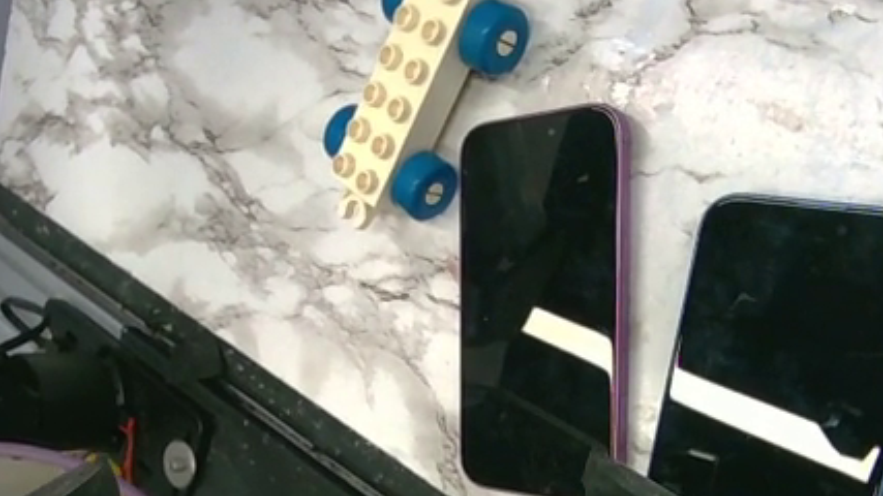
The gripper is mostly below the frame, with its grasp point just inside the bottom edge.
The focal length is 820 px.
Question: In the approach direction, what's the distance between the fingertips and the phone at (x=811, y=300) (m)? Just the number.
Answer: 0.093

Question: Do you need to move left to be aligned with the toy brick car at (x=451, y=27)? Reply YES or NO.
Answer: NO

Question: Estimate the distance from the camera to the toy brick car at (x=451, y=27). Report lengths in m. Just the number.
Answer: 0.308

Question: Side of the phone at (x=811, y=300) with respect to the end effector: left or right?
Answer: right

